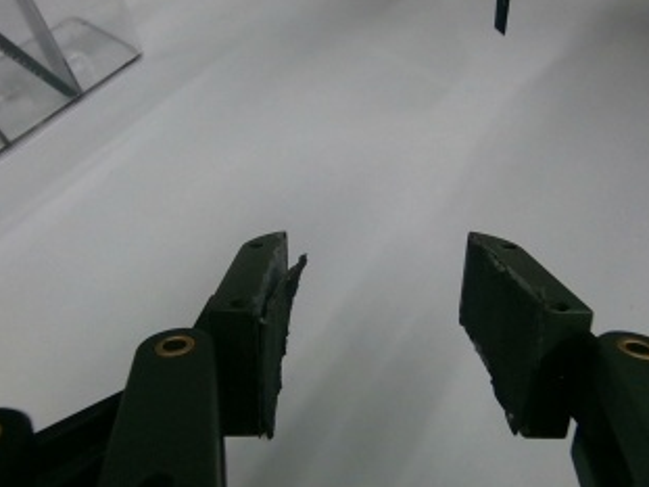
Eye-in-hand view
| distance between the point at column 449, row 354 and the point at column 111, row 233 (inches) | 5.7 |
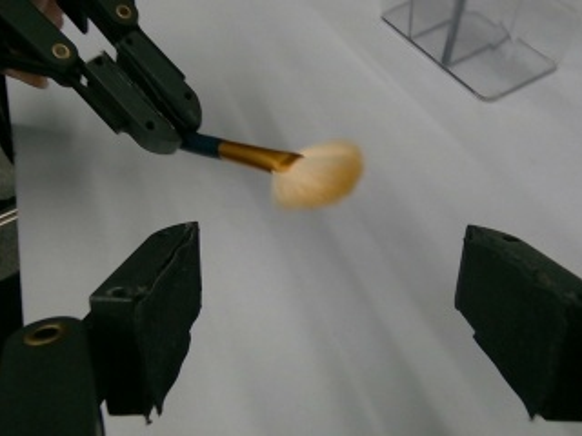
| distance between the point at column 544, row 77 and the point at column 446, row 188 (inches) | 4.4 |
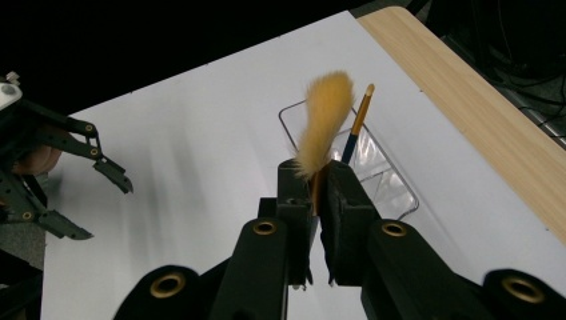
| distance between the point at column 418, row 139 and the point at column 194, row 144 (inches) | 11.1 |
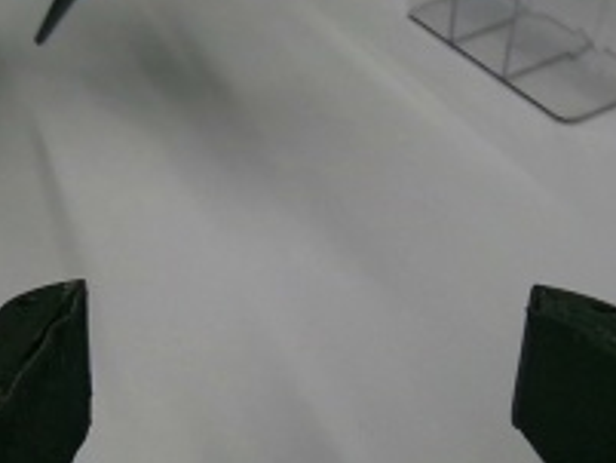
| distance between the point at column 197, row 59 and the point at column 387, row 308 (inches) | 7.9 |
